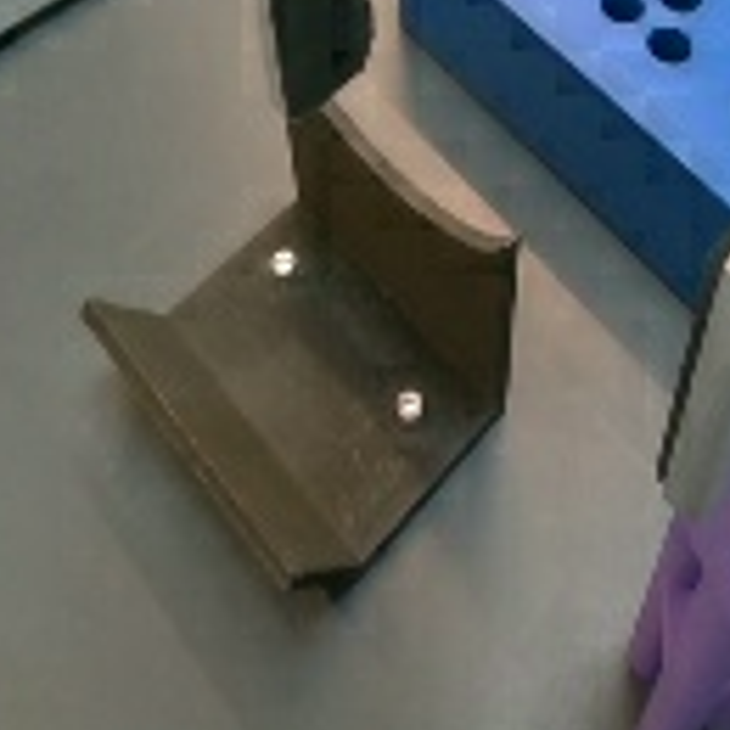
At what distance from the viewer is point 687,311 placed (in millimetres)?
357

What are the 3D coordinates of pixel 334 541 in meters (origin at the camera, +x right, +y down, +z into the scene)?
(-0.010, 0.047, 0.311)

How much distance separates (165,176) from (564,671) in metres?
0.244

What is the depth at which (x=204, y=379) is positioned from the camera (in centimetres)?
34.5

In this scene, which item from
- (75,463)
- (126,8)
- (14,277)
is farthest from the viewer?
(126,8)

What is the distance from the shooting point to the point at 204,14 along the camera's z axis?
0.463 metres

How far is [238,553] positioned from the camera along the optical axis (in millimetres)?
324

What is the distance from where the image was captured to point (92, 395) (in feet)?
1.180

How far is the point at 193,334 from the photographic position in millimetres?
362

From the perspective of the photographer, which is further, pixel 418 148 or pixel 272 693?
pixel 418 148

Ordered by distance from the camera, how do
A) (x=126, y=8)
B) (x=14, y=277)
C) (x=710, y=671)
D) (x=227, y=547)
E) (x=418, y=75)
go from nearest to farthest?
1. (x=710, y=671)
2. (x=227, y=547)
3. (x=14, y=277)
4. (x=418, y=75)
5. (x=126, y=8)

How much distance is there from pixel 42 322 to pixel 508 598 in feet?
0.694

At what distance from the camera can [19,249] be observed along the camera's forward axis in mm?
398

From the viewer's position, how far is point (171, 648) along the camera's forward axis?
0.309m

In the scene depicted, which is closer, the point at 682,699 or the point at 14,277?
the point at 682,699

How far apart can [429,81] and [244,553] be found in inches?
8.01

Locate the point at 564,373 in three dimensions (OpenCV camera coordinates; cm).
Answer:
(8.1, 0.3, 34.8)

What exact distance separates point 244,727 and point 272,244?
0.506ft

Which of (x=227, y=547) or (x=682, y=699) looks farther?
(x=227, y=547)

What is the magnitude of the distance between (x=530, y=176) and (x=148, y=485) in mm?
195

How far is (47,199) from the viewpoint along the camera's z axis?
0.411 metres

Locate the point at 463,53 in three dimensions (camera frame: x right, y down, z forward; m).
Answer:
(0.047, -0.110, 0.415)

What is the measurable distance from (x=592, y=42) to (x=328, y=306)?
13.7 cm
